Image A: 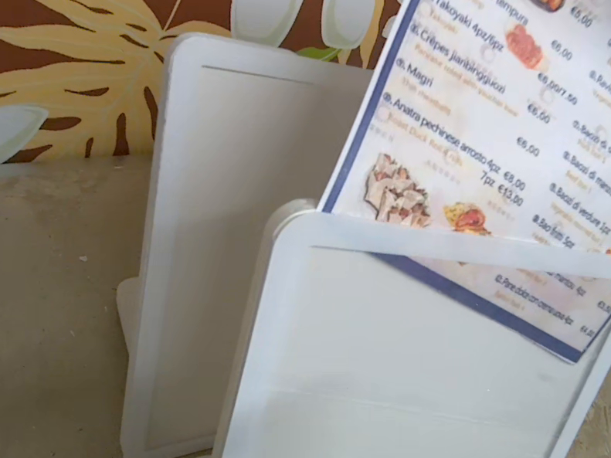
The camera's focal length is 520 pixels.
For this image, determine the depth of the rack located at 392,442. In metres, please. 0.199
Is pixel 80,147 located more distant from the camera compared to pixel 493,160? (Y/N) Y
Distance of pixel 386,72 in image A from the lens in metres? 0.155
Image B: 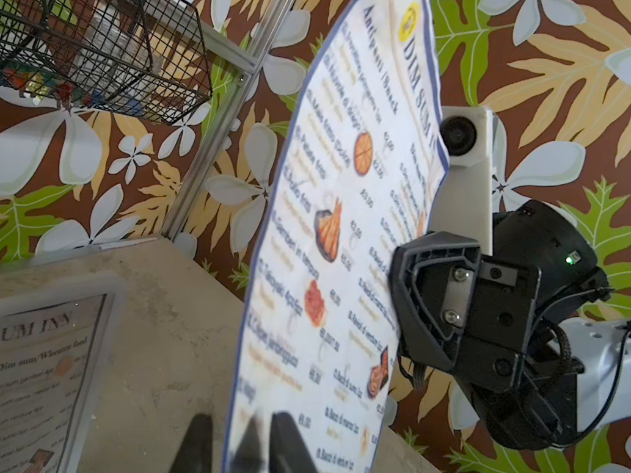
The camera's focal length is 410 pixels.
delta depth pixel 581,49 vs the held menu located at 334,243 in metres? 0.549
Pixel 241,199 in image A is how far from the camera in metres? 0.245
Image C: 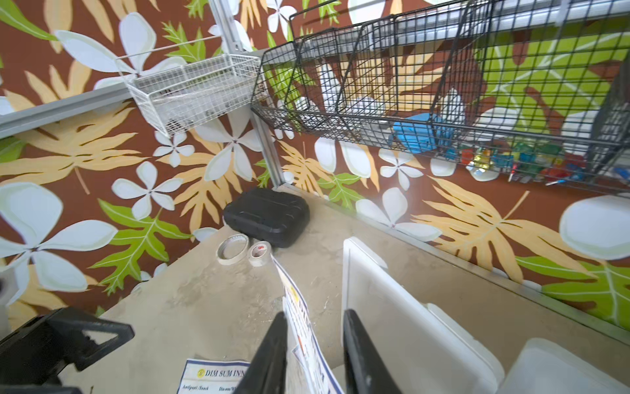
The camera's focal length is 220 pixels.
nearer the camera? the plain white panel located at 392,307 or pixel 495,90 plain white panel located at 392,307
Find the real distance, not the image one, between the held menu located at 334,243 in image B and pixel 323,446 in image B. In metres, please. 0.062
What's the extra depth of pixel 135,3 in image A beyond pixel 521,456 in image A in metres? 0.220
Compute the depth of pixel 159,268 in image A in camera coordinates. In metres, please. 0.245
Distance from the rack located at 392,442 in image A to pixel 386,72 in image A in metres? 0.130
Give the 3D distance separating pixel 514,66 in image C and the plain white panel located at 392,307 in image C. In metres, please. 0.302
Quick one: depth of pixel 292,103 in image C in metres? 0.597
